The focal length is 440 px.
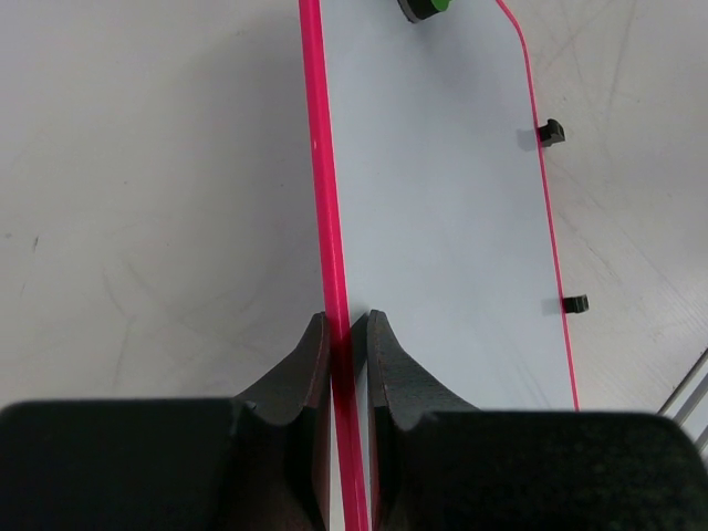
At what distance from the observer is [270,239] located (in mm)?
332

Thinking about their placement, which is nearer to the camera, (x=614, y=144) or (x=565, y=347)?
(x=565, y=347)

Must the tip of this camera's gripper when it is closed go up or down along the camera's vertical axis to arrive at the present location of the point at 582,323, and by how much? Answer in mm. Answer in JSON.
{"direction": "down", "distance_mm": 27}

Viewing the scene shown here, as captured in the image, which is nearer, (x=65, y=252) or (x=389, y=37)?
(x=389, y=37)

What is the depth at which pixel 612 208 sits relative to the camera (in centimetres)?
38.5

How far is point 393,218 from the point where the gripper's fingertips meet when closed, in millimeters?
55

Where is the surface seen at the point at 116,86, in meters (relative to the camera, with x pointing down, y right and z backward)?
(-0.141, -0.182, -0.326)

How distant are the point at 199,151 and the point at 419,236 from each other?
0.212 m

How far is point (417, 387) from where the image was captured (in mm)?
83

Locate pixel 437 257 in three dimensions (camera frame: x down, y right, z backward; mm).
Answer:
(-7, 40, -212)

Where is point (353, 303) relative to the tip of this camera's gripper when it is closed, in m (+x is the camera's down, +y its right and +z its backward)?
(-0.006, 0.001, -0.002)

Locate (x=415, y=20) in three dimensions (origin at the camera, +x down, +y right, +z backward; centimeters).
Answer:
(-13.1, 3.1, -22.4)

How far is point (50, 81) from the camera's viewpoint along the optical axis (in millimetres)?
319

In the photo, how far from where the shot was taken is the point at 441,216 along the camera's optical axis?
22.1 cm

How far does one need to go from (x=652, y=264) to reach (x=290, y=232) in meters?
0.322

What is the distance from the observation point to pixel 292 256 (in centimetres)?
33.3

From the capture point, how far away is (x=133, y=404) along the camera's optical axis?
3.4 centimetres

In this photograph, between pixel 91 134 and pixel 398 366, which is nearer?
pixel 398 366

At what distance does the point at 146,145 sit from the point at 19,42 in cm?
11.7

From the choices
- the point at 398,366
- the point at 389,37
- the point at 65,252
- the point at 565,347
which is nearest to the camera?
the point at 398,366

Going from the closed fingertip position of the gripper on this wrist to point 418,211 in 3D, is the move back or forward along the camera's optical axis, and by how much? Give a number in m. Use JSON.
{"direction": "forward", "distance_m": 0.053}

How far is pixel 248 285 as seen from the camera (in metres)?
0.326

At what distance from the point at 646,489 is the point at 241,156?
0.341m

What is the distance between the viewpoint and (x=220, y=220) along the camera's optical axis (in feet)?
1.076

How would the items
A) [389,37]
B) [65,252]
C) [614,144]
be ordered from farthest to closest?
[614,144] → [65,252] → [389,37]

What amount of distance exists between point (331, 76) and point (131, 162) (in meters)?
0.225

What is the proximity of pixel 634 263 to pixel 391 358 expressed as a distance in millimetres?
374
